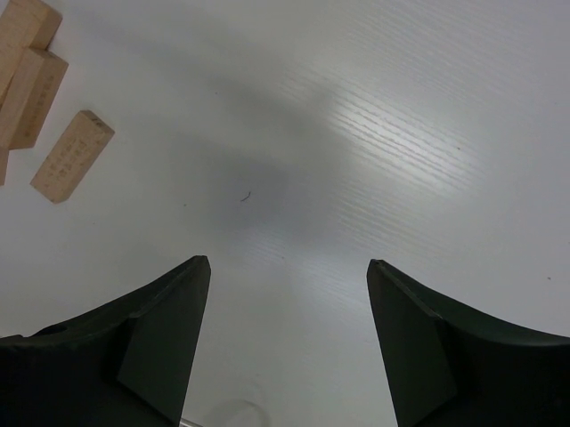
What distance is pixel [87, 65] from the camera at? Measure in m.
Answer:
It's 0.253 metres away.
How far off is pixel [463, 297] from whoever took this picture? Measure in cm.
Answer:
It's 28.5 centimetres away.
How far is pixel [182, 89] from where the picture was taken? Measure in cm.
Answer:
That's 25.3 centimetres.
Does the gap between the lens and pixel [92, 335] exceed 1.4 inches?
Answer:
Yes
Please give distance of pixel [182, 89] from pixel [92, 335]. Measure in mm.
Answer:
I'd say 223 millimetres.
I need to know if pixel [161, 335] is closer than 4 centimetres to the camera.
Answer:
No
